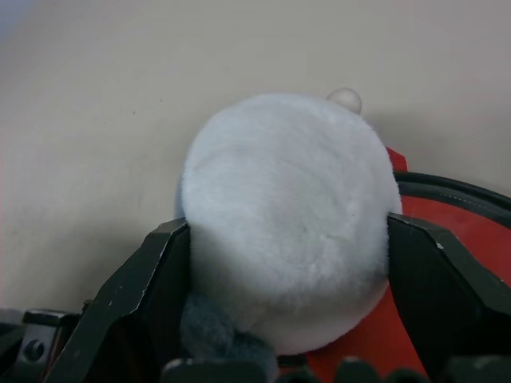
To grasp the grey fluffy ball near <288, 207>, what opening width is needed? 5.5 centimeters
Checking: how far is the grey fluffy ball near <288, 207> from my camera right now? 8.1 centimeters
